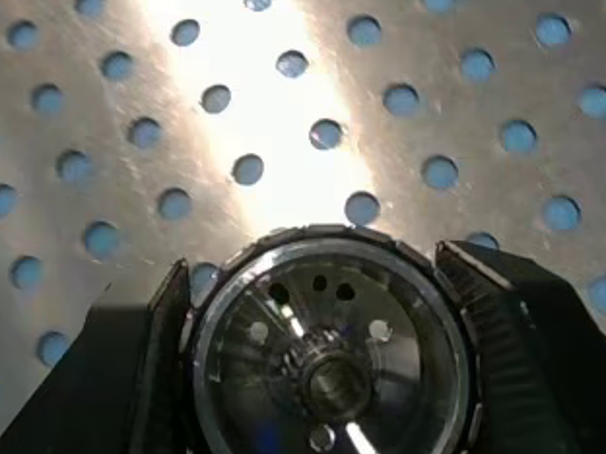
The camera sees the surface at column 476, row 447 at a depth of 0.104 meters.
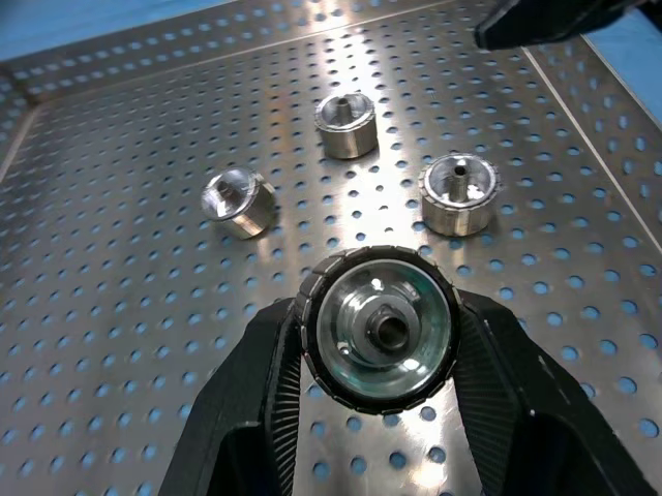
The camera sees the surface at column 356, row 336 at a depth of 0.089 meters.
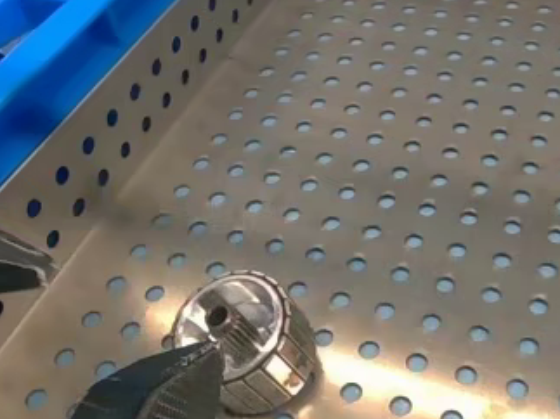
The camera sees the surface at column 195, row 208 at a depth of 0.275 meters.
